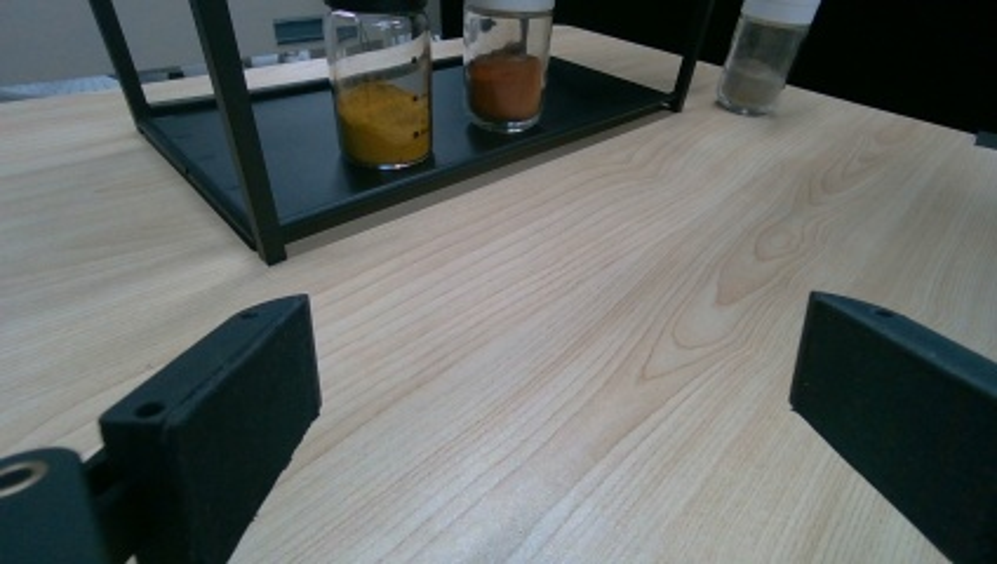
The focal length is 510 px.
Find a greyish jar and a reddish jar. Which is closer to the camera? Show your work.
Greyish jar: pixel (765, 55), depth ≈ 44.1 cm
Reddish jar: pixel (506, 64), depth ≈ 35.0 cm
Depths: 35.0 < 44.1
Closer to the camera: reddish jar
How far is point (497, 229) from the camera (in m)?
0.293
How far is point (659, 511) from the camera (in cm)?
16.6
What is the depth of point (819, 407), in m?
0.091
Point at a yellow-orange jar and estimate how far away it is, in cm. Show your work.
Position in the image: (375, 90)
Edge pixels: (332, 84), (429, 84)
Apparent size = 429 - 332 = 97 px
Real size ≈ 5.6 cm
Distance from the camera = focal length · real size / apparent size = 510 · 5.6 / 97 = 29.4 cm
